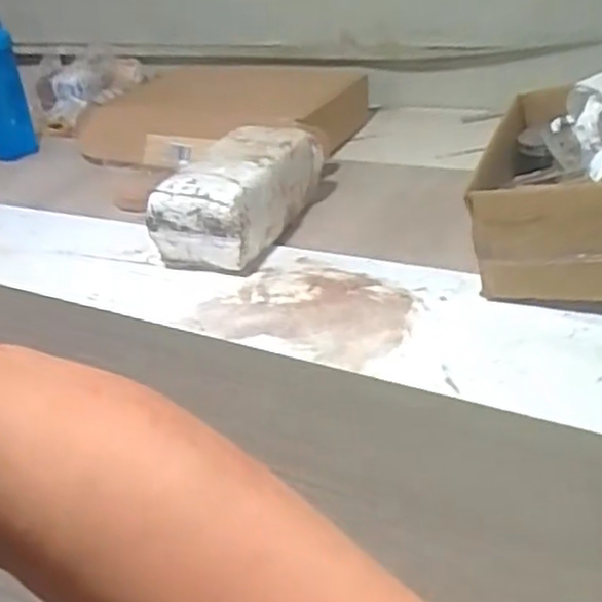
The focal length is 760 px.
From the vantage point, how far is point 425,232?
105.3 cm

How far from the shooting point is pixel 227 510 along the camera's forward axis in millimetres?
230

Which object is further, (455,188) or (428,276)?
(455,188)

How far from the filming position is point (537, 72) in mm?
1219

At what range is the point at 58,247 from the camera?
3.314 ft

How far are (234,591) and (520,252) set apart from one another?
56.5cm

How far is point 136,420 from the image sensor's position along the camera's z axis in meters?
0.240

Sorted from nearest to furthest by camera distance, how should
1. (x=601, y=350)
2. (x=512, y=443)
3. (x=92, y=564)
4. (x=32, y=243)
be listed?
(x=92, y=564)
(x=512, y=443)
(x=601, y=350)
(x=32, y=243)

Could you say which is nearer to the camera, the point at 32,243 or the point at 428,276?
the point at 428,276

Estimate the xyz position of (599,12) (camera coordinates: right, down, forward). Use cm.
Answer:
(41.8, -40.4, 106.6)

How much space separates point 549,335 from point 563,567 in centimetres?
33.9

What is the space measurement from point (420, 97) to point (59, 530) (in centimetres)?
122.4

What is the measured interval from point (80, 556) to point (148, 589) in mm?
23

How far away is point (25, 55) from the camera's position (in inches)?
71.59

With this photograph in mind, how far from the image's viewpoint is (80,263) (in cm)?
97.6

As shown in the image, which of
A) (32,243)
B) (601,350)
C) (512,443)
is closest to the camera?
(512,443)

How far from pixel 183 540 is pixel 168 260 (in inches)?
27.71

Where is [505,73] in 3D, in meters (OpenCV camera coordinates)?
(0.337, -0.374, 1.248)

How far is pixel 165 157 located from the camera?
1.172 meters

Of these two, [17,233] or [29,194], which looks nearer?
[17,233]

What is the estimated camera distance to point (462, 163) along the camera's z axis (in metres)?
1.153

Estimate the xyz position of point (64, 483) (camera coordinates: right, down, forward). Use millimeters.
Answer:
(-72, 55, 228)

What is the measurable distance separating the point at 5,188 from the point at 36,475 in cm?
119.9
